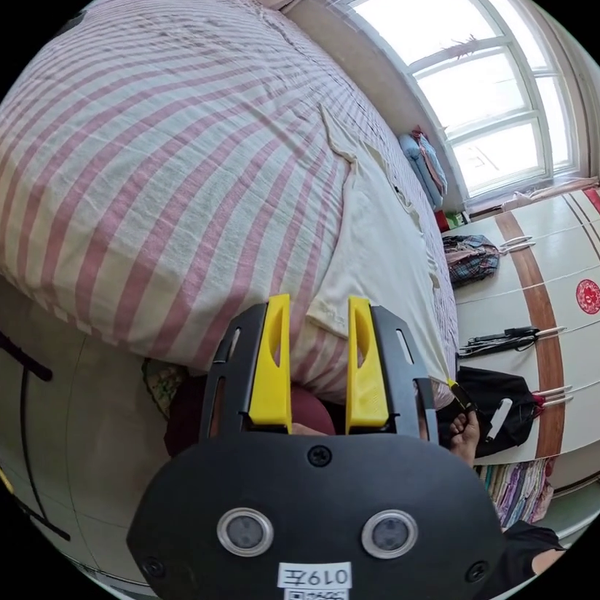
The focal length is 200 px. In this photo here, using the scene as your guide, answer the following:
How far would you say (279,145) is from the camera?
31.9 cm

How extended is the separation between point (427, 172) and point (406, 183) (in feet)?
3.363

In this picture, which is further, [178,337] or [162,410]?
[162,410]

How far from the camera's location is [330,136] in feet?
1.598

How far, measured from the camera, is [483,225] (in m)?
2.171

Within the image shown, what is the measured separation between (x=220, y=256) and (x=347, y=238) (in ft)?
0.833

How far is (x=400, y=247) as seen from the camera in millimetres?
620

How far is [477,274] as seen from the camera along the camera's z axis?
1.907 meters

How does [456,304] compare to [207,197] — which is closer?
[207,197]

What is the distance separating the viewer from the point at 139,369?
674mm

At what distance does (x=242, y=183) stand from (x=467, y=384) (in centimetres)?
239.1

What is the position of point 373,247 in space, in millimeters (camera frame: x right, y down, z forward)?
(173, -125, 457)

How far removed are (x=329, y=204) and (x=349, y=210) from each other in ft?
0.194

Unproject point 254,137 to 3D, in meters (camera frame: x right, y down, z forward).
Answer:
(-0.079, -0.265, 0.272)

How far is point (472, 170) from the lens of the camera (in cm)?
215.9

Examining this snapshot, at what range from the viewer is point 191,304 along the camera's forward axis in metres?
0.189

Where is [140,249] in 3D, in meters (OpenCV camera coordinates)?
(-0.145, -0.044, 0.150)

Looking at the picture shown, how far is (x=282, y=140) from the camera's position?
332 mm

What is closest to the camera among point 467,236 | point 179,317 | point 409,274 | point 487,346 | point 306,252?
point 179,317

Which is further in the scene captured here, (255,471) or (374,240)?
(374,240)

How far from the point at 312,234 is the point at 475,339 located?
2.447 meters

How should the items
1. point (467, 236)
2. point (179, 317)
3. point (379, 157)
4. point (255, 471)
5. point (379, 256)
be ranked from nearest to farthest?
point (255, 471) → point (179, 317) → point (379, 256) → point (379, 157) → point (467, 236)

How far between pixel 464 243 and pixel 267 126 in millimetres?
2854
